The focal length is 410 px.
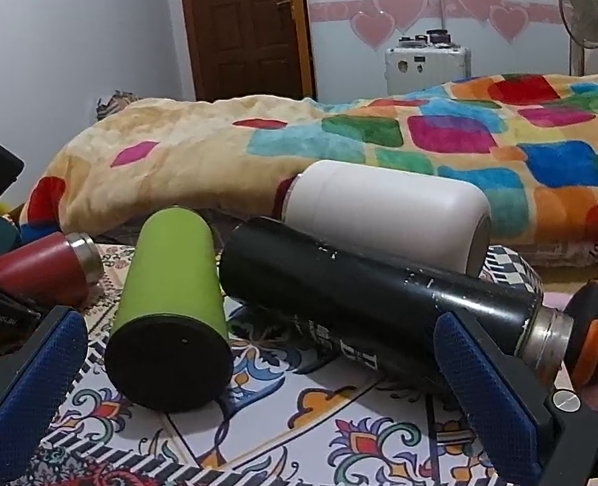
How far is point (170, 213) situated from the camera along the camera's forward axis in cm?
31.2

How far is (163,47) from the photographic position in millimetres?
2469

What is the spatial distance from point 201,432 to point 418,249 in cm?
15.6

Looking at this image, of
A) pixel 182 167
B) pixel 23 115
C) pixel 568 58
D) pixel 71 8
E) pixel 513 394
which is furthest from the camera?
pixel 568 58

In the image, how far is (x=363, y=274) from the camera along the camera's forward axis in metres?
0.21

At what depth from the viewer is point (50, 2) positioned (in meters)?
1.39

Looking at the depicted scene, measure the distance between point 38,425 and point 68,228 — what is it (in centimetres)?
71.9

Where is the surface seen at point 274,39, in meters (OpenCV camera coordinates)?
(-0.148, -1.347, 2.533)

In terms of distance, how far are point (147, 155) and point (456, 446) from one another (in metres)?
0.63

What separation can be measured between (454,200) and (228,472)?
192 millimetres

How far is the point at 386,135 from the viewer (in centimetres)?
70.5

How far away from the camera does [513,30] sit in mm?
1722

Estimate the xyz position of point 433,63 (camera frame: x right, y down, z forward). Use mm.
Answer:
(582, -735, 1568)

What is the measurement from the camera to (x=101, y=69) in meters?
1.84

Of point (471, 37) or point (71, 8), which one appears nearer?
point (71, 8)

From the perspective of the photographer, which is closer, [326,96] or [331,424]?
[331,424]

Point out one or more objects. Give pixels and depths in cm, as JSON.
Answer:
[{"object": "green cup", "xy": [170, 313], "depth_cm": 18.5}, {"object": "colourful blanket", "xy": [405, 156], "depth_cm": 64.0}, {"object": "black flask", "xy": [378, 310], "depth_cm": 19.7}, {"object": "white cup", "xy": [388, 213], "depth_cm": 25.0}]

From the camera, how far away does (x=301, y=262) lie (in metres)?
0.23
